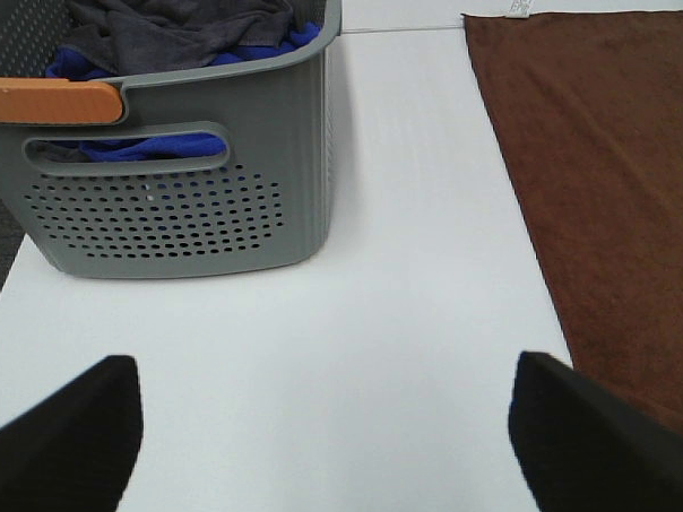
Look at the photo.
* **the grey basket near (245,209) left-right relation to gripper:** left
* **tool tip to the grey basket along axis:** 27.8cm
